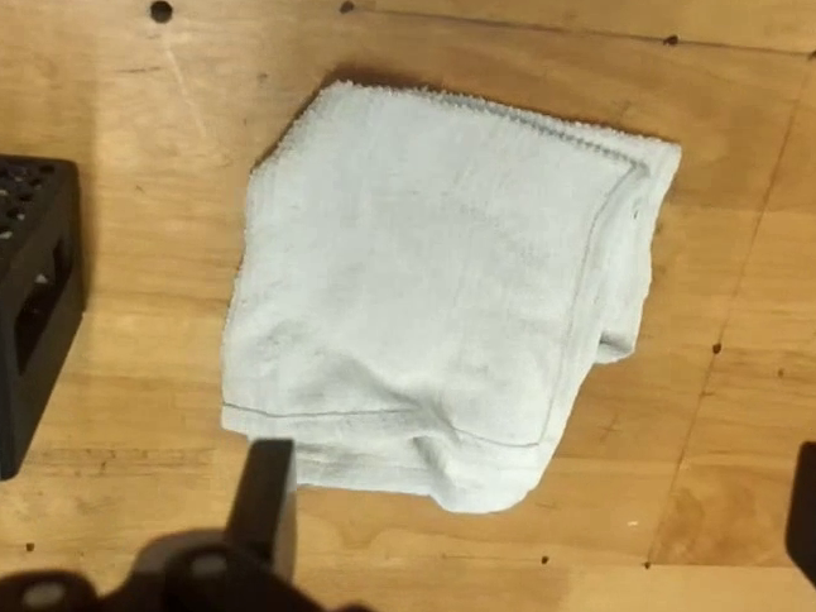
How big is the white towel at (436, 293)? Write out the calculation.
Physical span ~ 20.0 cm
Edges: (391, 491), (480, 100)
Span in the image = sqrt((480 - 391)**2 + (491 - 100)**2) = 401 px
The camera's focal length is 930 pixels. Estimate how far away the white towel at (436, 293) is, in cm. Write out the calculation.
Distance = focal length * physical span / span in the image = 930 * 20.0 / 401 = 46.4 cm
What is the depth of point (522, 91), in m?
0.416
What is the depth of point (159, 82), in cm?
40.2
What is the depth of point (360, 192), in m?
0.421
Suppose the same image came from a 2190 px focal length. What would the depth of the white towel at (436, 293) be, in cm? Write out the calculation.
Distance = focal length * physical span / span in the image = 2190 * 20.0 / 401 = 109.2 cm
